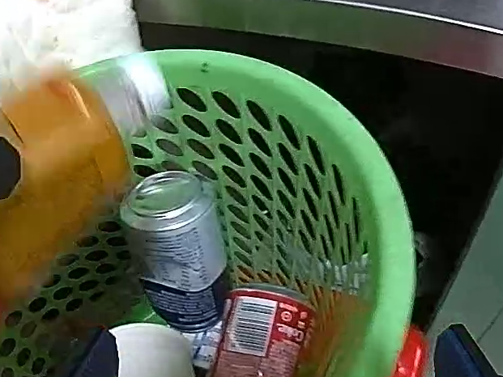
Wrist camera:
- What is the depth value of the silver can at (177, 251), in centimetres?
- 31.2 cm
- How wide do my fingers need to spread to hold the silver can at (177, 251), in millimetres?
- 61 mm
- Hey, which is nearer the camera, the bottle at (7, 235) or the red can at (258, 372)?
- The bottle
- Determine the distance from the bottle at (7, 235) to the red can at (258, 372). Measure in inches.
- 7.5 in
